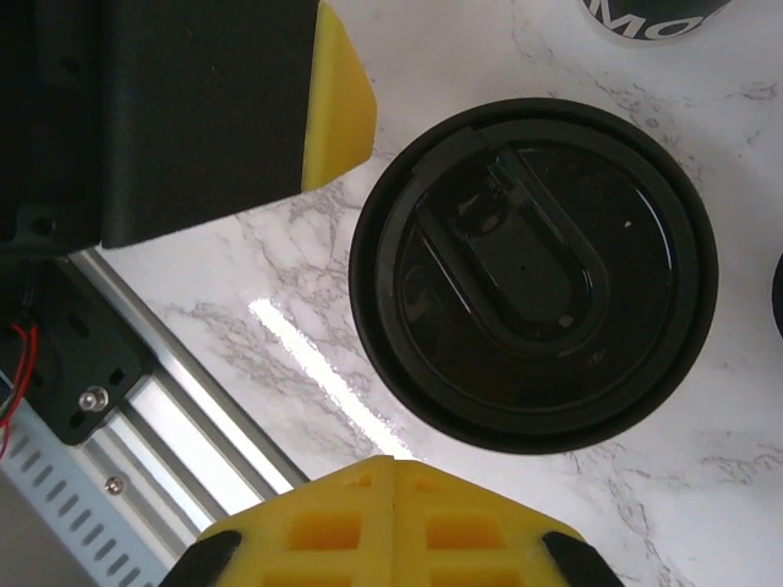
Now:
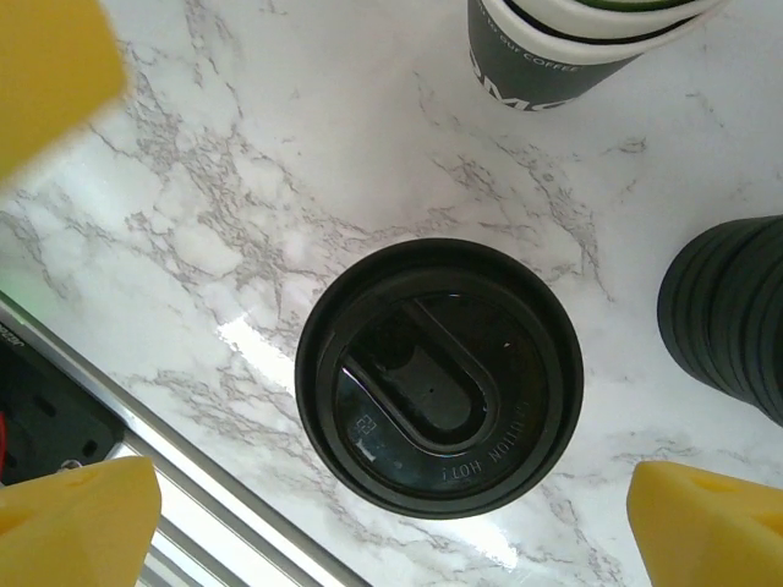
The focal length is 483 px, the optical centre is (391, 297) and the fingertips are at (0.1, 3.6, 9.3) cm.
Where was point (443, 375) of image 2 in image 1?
[541, 252]
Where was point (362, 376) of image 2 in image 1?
[437, 240]
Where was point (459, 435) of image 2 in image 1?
[550, 332]
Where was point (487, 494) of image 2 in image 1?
[574, 417]
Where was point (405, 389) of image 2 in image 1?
[489, 262]
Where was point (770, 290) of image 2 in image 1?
out of view
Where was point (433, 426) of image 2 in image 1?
[517, 314]
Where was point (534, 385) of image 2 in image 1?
[657, 282]
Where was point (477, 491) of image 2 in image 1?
[561, 410]
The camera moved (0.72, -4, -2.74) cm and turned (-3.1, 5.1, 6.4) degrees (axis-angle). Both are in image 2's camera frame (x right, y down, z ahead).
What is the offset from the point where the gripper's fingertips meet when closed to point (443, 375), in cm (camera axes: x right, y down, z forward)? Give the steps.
In image 1: (541, 252)
Lens distortion: small
With the camera's turn undone = (541, 252) rotated by (3.1, -5.1, -6.4) degrees = (489, 213)
Parallax in y = 213 − 375 = -162 px
Pixels from centre = 213 − 297 = -84 px
Depth = (focal length × move down − pixels from centre × move ahead) ÷ parallax = (483 × (-4) − (-84) × (-2.74)) ÷ (-162) = (-1932 − 230.16) ÷ (-162) = -2162.16 ÷ (-162) = 13.3 cm
Right of the camera = (x − centre x) × depth ÷ focal length = (443 − 391) × 13.3 ÷ 483 = 1.4 cm
Down from the camera = (y − centre y) × depth ÷ focal length = (375 − 297) × 13.3 ÷ 483 = 2.1 cm
Offset = (right, down, depth) − fingertips = (1.4, 2.1, 13.3) − (0.1, 3.6, 9.3) = (1.3, -1.5, 4.0) cm
Would closing now pinch that exact spot? no
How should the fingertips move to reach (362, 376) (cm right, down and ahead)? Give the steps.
In image 1: (437, 240)
Lens distortion: small
With the camera's turn undone = (437, 240) rotated by (3.1, -5.1, -6.4) degrees = (386, 211)
Parallax in y = 211 − 376 = -165 px
Pixels from centre = 211 − 297 = -86 px
Depth = (focal length × move down − pixels from centre × move ahead) ÷ parallax = (483 × (-4) − (-86) × (-2.74)) ÷ (-165) = (-1932 − 235.64) ÷ (-165) = -2167.64 ÷ (-165) = 13.1 cm
Right of the camera = (x − centre x) × depth ÷ focal length = (362 − 391) × 13.1 ÷ 483 = -0.8 cm
Down from the camera = (y − centre y) × depth ÷ focal length = (376 − 297) × 13.1 ÷ 483 = 2.1 cm
Offset = (right, down, depth) − fingertips = (-0.8, 2.1, 13.1) − (0.1, 3.6, 9.3) = (-0.9, -1.5, 3.8) cm
Would closing now pinch that exact spot? no
